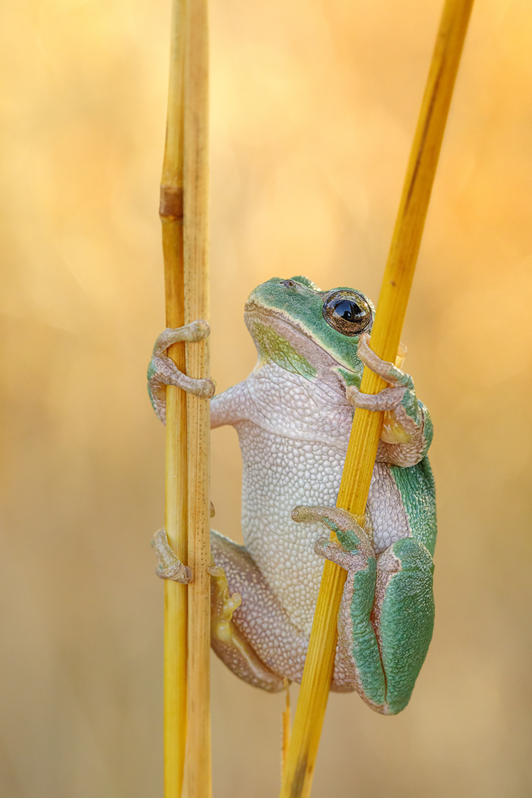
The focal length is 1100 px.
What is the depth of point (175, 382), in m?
0.095
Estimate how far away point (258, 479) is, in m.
0.111
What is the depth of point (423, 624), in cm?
10.4
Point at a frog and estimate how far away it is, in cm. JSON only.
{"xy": [305, 499], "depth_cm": 10.7}
